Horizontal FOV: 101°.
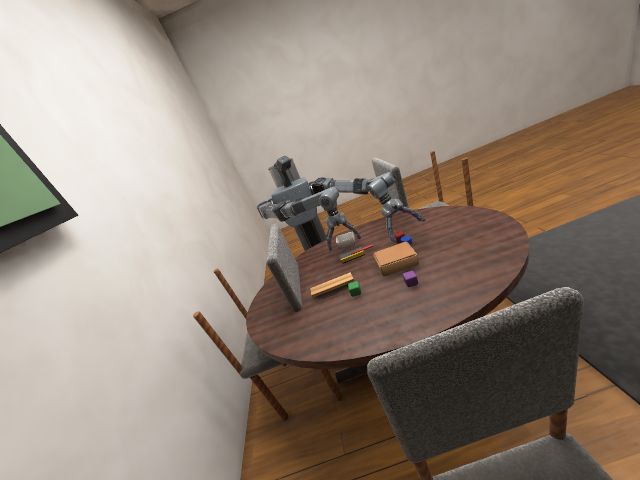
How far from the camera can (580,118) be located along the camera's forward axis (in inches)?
152.14

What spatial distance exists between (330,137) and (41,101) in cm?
331.7

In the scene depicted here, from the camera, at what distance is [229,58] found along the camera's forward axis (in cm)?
346.4

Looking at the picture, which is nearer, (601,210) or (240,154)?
(601,210)

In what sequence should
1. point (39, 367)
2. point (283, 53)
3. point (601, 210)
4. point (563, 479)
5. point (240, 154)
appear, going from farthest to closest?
point (240, 154) > point (283, 53) > point (601, 210) > point (39, 367) > point (563, 479)

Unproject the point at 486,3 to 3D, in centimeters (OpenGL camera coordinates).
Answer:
(224.4, 318.7, -356.3)

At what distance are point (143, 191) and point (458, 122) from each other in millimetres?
4424

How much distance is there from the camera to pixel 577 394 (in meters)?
1.226

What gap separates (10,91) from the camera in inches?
41.11

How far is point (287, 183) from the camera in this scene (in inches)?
77.31

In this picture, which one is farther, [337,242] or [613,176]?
[613,176]

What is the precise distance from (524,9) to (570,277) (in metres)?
4.099

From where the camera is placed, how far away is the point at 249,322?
1.353m

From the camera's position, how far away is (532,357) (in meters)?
0.565

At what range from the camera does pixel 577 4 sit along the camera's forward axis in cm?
369.9

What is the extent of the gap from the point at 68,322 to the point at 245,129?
3.480 m

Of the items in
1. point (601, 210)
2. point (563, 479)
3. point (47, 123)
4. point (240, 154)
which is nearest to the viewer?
point (563, 479)

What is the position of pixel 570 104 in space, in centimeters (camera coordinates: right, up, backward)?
(404.4, 218.7, -426.8)

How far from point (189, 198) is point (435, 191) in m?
2.997

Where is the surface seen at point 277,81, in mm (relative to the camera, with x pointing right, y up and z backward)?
(-585, 2180, -3637)

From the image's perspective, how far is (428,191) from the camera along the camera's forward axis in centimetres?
365.0

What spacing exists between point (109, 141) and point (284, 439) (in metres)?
1.977
